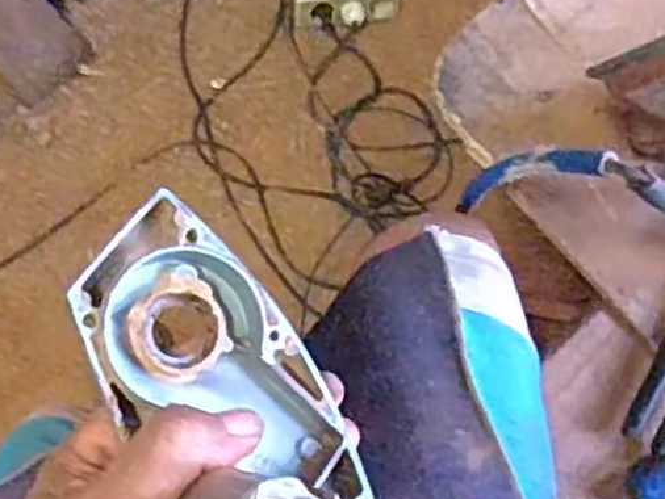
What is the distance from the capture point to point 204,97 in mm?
1339

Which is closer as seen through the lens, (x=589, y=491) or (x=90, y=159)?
(x=589, y=491)

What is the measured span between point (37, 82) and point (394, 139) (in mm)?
516

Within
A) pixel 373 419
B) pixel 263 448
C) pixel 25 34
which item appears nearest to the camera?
pixel 263 448

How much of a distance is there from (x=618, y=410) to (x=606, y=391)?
0.01 meters

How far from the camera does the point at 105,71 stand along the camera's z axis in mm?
1330

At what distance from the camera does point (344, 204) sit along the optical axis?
1.32 m

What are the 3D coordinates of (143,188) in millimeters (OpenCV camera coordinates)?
(-271, -87, 1316)

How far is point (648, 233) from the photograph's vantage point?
610 millimetres

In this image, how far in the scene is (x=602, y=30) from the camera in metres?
0.64

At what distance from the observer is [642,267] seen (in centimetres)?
60.9

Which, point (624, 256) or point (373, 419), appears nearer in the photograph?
point (373, 419)

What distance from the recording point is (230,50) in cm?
135.6

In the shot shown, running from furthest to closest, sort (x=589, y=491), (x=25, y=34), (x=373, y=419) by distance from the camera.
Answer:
1. (x=25, y=34)
2. (x=589, y=491)
3. (x=373, y=419)

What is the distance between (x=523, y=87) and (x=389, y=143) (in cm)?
70.7

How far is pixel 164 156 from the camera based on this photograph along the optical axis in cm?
132.6

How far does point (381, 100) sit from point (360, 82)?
1.61 inches

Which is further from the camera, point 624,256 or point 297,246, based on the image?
point 297,246

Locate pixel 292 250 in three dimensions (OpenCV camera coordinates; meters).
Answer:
(-0.057, 0.002, 1.291)

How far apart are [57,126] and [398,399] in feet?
3.13

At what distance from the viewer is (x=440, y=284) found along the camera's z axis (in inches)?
21.61

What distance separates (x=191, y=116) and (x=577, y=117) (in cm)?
80.9

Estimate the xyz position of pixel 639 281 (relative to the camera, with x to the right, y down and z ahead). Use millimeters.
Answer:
(205, 22, 607)
